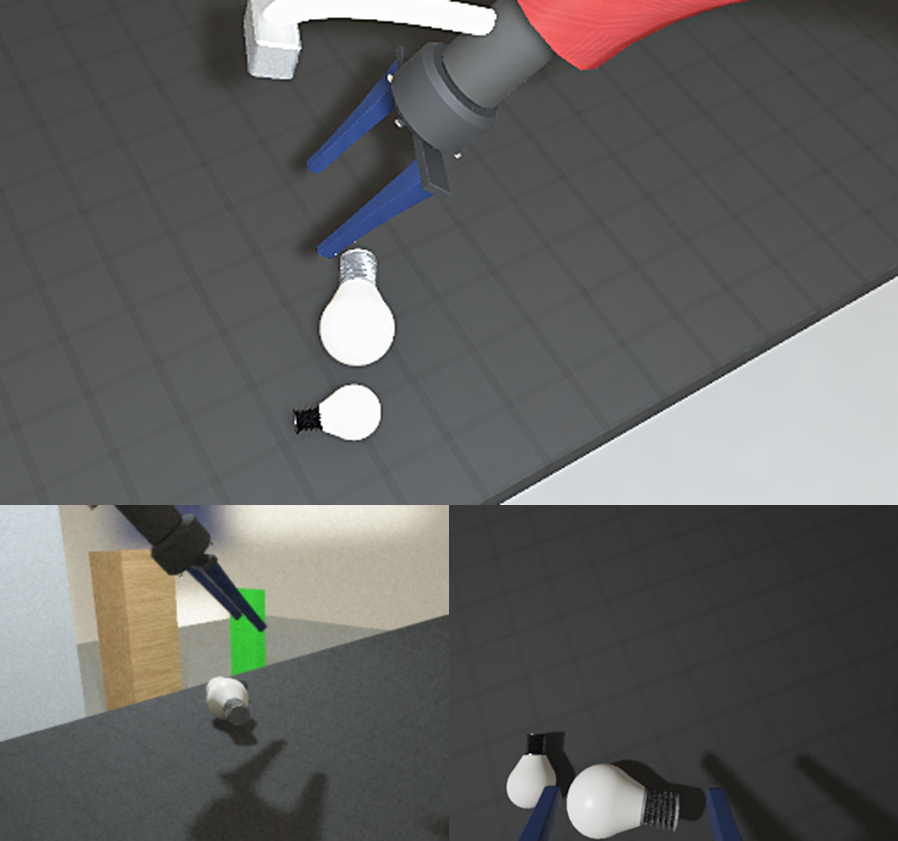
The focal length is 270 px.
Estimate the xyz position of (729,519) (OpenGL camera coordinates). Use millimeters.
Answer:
(61, 169, -306)

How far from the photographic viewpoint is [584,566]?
279 mm

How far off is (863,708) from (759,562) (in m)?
0.169

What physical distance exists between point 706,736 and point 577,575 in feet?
0.682

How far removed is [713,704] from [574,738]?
0.128 m

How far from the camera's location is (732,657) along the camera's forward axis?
263 millimetres

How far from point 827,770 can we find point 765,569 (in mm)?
199

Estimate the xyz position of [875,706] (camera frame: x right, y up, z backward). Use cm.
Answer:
(17.6, -2.9, -25.9)

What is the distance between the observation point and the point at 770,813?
22.8 cm

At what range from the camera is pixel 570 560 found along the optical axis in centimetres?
28.0

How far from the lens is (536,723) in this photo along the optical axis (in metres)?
0.233

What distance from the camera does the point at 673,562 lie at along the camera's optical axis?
287 millimetres

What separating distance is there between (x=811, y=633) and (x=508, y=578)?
312 mm

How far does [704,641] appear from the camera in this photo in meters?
0.265

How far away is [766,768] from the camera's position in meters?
0.237

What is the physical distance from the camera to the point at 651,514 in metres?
0.302

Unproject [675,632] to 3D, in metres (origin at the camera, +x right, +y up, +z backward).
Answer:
(0.001, 0.040, -0.266)
